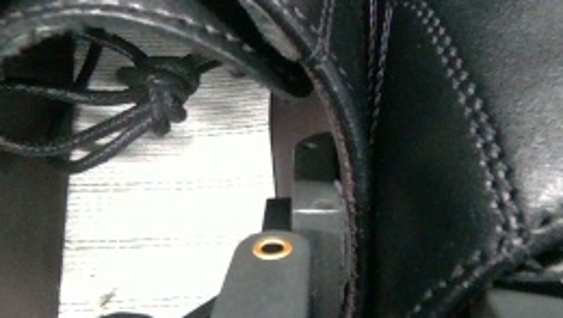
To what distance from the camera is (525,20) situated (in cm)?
6.8

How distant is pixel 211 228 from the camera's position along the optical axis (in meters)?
0.260

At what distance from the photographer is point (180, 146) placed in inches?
10.45

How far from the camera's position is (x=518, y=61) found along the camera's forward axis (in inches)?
2.61

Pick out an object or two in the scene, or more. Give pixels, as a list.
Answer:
- black leather lace-up shoe (527, 61)
